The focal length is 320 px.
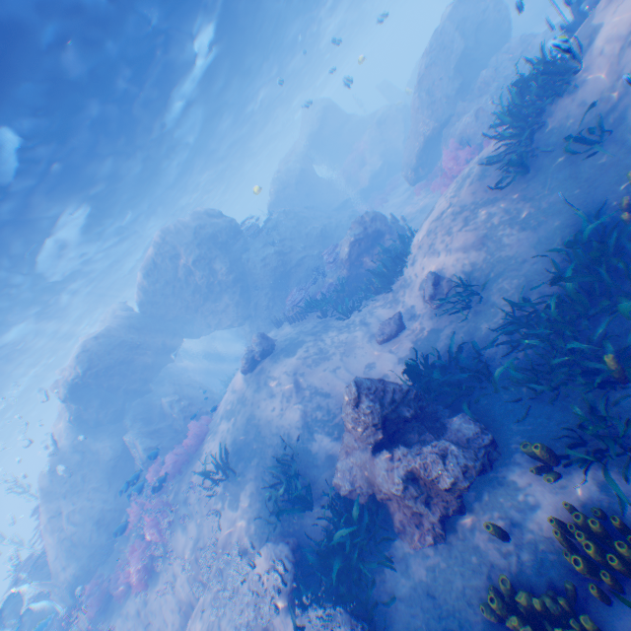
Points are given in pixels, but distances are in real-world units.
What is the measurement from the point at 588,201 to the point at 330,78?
5290 centimetres

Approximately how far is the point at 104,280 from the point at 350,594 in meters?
28.4

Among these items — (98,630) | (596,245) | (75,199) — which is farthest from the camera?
(75,199)

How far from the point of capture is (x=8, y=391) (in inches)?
1027

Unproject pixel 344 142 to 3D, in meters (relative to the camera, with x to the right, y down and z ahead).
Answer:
(2.95, -17.55, 32.00)

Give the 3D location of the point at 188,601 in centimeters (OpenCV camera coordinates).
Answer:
(-377, 852, 938)

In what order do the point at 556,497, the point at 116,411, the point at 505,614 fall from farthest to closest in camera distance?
1. the point at 116,411
2. the point at 556,497
3. the point at 505,614

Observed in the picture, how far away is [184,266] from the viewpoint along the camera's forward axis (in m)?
18.3

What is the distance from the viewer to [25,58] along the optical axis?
7922 mm

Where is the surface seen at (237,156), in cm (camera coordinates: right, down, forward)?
(-836, -1699, 3366)

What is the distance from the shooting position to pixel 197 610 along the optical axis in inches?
316

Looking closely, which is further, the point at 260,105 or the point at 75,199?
the point at 260,105

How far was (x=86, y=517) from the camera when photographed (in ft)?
44.2

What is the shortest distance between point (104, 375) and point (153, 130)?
12332 mm

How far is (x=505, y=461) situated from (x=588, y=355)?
2430mm

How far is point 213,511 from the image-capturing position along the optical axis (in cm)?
1026

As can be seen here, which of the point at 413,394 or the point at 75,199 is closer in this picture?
the point at 413,394

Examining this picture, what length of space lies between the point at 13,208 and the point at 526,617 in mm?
17177

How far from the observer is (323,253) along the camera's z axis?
16609mm

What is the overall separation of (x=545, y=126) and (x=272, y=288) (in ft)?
48.2

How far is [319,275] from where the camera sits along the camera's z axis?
53.1 feet

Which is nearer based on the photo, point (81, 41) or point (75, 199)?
point (81, 41)

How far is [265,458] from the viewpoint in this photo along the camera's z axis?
9938mm
